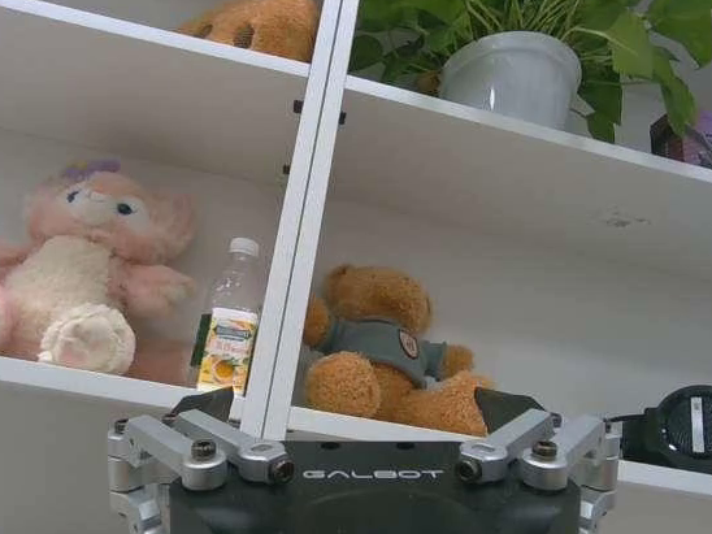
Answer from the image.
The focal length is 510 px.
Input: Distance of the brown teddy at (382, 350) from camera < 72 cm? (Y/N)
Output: Y
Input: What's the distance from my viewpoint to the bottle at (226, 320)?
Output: Somewhere near 45.9 cm.
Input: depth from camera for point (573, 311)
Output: Approximately 77.8 cm.
